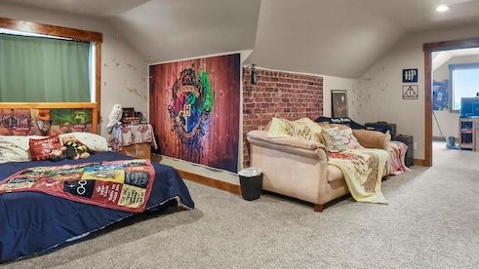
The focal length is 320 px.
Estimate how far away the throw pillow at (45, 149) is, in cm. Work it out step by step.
Edges: (29, 146), (61, 146)
Actual span ≈ 37.5 cm
Span in the image = 61 − 29 = 32 px
Depth = focal length × actual span ÷ span in the image = 320 × 37.5 ÷ 32 = 375.0 cm
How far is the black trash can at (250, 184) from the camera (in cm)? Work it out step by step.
Edges: (250, 167), (250, 200)
Actual span ≈ 40.1 cm
Span in the image = 200 − 167 = 33 px
Depth = focal length × actual span ÷ span in the image = 320 × 40.1 ÷ 33 = 388.8 cm
